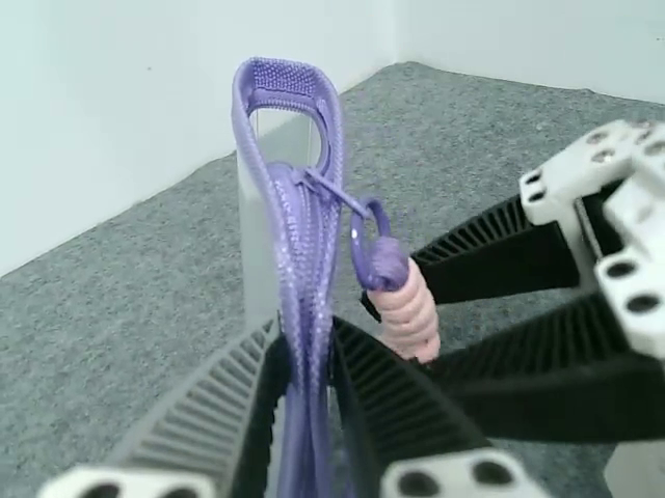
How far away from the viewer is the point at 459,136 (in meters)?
0.570

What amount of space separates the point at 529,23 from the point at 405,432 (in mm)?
699

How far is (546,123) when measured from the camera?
56.7 centimetres

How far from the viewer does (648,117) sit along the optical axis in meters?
0.551

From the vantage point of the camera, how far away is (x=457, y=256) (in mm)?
159

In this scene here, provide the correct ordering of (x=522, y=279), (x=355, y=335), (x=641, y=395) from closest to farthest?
(x=641, y=395) → (x=355, y=335) → (x=522, y=279)

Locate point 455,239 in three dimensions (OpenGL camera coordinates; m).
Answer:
(0.045, 0.004, -0.168)

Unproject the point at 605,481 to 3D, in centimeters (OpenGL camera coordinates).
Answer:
(14.6, -12.4, -24.9)

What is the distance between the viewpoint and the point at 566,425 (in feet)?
0.342

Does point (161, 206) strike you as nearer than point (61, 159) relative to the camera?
No

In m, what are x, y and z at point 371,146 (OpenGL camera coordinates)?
(0.050, 0.126, -0.577)

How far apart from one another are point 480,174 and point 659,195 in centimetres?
40.3

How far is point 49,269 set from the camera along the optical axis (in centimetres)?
46.2

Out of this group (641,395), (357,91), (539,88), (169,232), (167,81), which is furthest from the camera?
(357,91)

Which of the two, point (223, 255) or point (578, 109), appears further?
point (578, 109)

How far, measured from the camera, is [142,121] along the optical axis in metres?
0.522

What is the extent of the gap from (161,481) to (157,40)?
52.8cm

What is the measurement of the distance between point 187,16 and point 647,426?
1.837 ft

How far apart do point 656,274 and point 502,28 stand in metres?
0.678

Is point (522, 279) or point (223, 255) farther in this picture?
point (223, 255)

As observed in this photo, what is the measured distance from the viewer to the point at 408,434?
0.279 ft

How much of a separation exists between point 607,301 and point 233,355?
85 millimetres

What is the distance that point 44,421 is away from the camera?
1.062 feet
